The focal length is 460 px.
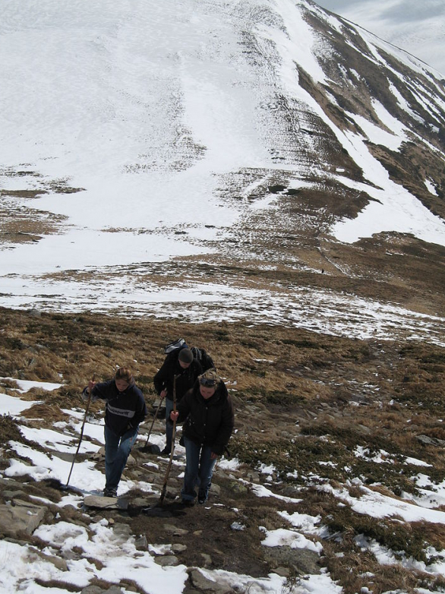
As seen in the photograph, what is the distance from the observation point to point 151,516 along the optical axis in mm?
6902

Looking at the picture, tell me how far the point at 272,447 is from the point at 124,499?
4029 millimetres

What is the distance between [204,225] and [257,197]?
15.3m

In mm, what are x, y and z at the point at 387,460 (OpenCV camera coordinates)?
(3763, 3726, 10315)

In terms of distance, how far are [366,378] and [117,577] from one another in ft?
45.2

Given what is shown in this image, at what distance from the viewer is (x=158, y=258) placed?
39.5m

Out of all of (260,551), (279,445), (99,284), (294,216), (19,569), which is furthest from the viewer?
(294,216)

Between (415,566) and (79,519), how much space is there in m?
4.70

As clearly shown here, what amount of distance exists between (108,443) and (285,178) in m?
70.6

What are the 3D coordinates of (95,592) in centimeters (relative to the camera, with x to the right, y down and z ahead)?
(-133, 309, 474)

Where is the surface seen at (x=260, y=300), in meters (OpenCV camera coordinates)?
(2.41, 0.22, 29.24)

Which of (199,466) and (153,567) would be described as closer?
(153,567)

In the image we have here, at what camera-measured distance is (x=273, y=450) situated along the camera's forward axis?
33.0 feet

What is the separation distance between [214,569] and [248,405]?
283 inches

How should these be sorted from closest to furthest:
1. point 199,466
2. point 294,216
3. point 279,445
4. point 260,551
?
point 260,551, point 199,466, point 279,445, point 294,216

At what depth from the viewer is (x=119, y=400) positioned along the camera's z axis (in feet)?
24.1

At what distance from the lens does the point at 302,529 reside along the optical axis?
7.16 m

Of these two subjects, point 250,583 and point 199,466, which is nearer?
point 250,583

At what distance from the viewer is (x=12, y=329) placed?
1581 centimetres

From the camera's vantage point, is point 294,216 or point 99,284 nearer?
point 99,284

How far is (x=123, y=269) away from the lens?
34224mm

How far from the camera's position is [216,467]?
9334mm

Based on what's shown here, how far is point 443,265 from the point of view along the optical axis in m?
53.5
